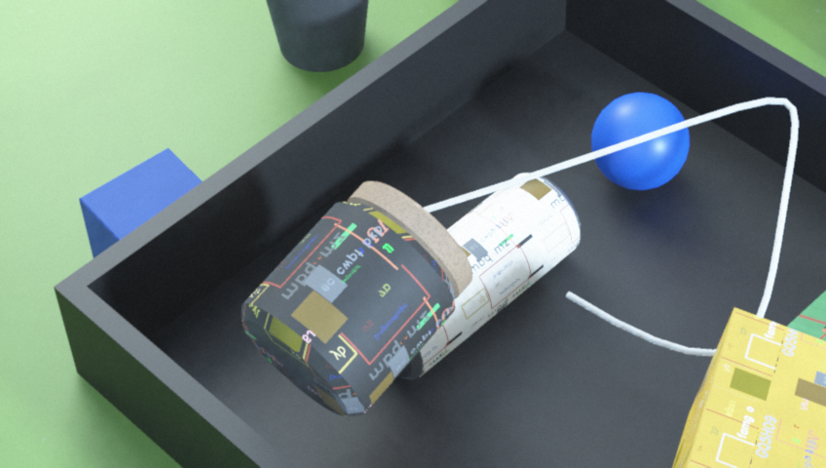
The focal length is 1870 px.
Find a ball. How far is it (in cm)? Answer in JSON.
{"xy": [646, 155], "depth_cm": 106.7}
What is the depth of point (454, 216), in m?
1.10
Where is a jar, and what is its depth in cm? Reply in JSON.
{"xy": [357, 298], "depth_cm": 90.3}
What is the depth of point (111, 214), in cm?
103.4
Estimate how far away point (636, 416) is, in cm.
100.1
